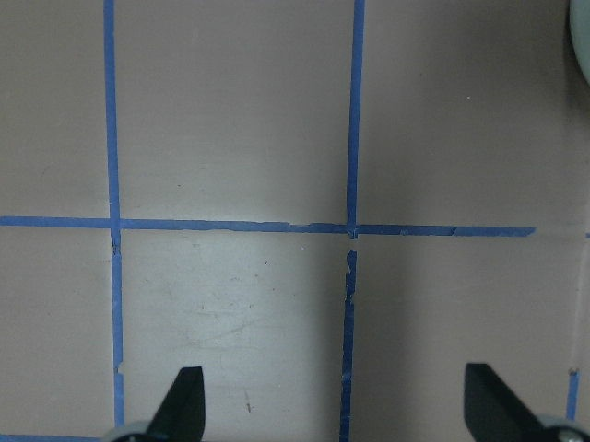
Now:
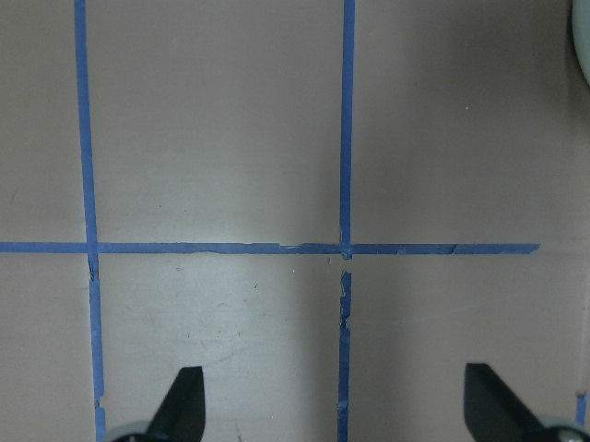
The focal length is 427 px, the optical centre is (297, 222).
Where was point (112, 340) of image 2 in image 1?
[132, 310]
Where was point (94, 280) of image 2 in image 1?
[116, 253]
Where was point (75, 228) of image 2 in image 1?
[99, 205]
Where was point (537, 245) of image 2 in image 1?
[533, 228]
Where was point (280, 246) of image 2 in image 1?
[290, 225]
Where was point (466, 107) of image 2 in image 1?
[468, 96]
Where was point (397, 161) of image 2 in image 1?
[402, 147]
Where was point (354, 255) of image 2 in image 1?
[359, 235]
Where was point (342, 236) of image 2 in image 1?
[348, 216]
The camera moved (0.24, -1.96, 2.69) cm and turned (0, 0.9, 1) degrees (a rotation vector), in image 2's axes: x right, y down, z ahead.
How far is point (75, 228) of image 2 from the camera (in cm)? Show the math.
Same point in image 1: (99, 205)
Lens distortion: small
Corrected for the turn = (99, 205) rotated by (0, -0.9, -1) degrees = (91, 208)
Parallax in y = 208 - 228 = -20 px
Pixels from centre = 208 - 222 = -14 px
Depth = (focal length · move down - pixels from centre · move ahead) / parallax = (427 · (-1.96) - (-14) · 2.69) / (-20) = (-836.92 - (-37.66)) / (-20) = -799.26 / (-20) = 40.0 cm
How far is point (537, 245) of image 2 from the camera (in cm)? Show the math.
Same point in image 1: (533, 228)
Lens distortion: small
Corrected for the turn = (533, 228) rotated by (0, -0.9, -1) degrees = (524, 224)
Parallax in y = 224 - 245 = -21 px
Pixels from centre = 224 - 222 = 2 px
Depth = (focal length · move down - pixels from centre · move ahead) / parallax = (427 · (-1.96) - 2 · 2.69) / (-21) = (-836.92 - 5.38) / (-21) = -842.3 / (-21) = 40.1 cm
